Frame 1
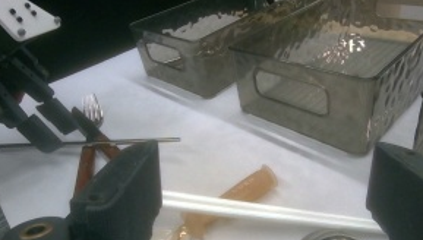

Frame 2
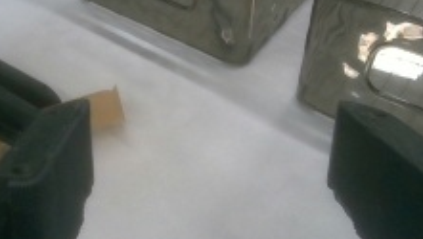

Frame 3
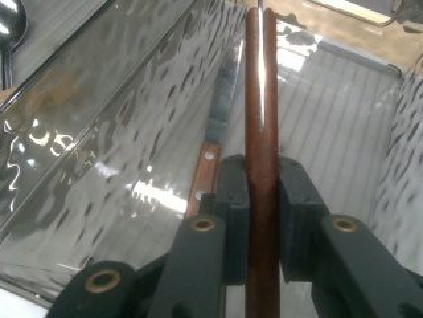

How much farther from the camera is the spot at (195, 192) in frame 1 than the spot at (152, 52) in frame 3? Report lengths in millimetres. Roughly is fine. 133 mm
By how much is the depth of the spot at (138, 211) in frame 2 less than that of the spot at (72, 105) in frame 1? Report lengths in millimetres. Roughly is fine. 258 mm
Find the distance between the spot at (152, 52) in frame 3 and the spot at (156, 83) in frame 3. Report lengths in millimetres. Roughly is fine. 19 mm
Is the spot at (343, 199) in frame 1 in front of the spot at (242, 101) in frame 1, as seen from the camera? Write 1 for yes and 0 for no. 1
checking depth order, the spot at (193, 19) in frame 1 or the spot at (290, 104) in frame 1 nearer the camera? the spot at (290, 104) in frame 1
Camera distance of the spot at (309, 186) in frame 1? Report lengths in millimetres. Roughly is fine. 251 mm
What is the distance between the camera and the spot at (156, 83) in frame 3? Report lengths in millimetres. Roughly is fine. 154 mm
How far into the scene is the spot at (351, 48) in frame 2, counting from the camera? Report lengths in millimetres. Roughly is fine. 197 mm
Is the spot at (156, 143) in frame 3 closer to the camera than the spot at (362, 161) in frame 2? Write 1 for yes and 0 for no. 0
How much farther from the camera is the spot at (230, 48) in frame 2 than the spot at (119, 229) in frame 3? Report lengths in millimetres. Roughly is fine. 78 mm
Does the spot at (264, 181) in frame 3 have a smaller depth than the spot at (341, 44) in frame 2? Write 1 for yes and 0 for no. 1
